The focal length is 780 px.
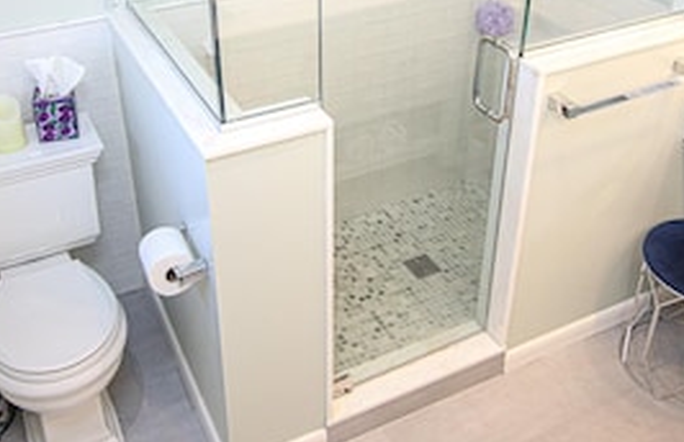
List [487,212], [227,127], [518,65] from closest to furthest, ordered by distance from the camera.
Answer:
1. [227,127]
2. [518,65]
3. [487,212]

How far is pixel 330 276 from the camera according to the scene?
6.94 feet

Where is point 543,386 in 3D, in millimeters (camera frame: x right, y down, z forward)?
(656, 528, 2710)

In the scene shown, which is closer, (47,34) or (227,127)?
(227,127)

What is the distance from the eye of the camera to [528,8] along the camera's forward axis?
2.16 meters

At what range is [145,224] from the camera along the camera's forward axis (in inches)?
108

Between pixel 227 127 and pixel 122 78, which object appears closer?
pixel 227 127

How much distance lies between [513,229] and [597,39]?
2.01 feet

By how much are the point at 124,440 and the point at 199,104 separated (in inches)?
47.0

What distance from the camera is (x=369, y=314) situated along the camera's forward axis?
9.15 ft

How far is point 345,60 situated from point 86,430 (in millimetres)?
1420

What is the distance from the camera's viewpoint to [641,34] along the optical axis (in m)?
2.25

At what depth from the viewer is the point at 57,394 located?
2.18 m

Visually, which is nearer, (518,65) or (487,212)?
(518,65)

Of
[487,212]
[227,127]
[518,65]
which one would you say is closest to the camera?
[227,127]

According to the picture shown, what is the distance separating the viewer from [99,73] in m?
2.50

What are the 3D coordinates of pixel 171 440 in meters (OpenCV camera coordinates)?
(-0.54, 0.67, 2.52)

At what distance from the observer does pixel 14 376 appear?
217cm

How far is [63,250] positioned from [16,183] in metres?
0.30

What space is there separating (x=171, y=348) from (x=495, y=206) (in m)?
1.23

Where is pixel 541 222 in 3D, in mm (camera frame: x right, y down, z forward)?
(600, -7, 2436)

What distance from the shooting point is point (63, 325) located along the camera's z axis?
7.49 feet

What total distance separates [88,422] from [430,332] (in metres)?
1.13
